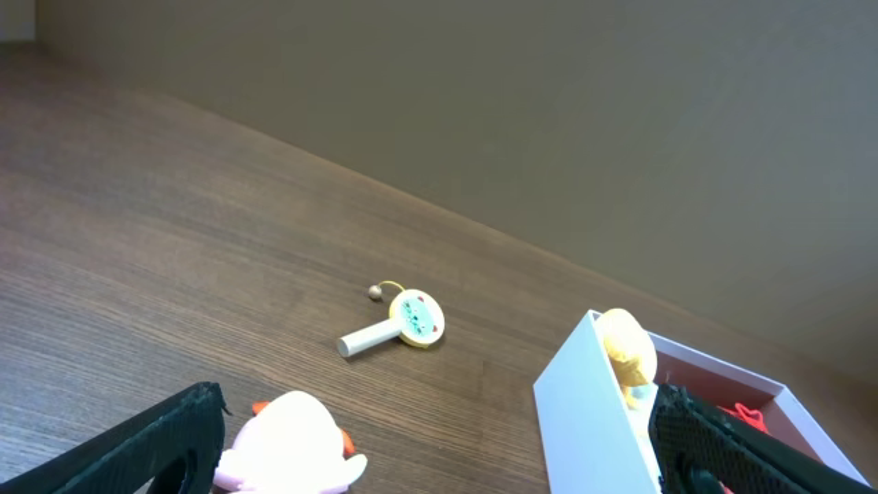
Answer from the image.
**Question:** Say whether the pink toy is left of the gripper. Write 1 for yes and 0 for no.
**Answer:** 1

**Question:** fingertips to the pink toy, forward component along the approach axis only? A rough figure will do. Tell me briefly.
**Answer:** 7 cm in the pointing direction.

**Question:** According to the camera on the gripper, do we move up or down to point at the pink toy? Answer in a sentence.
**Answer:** That's a move down.

